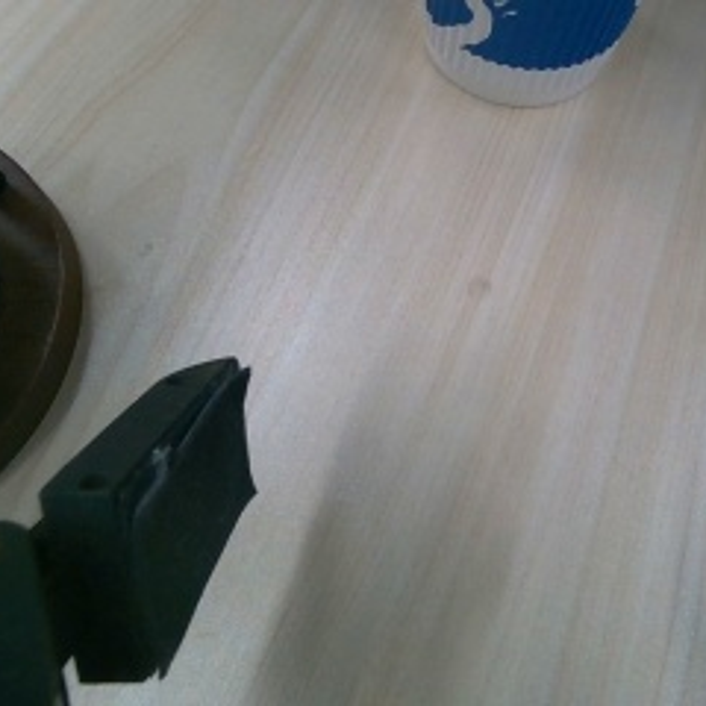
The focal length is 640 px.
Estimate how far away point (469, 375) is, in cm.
15.4
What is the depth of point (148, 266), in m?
0.159
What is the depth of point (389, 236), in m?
0.167
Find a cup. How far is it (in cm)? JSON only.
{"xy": [522, 51], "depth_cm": 16.7}
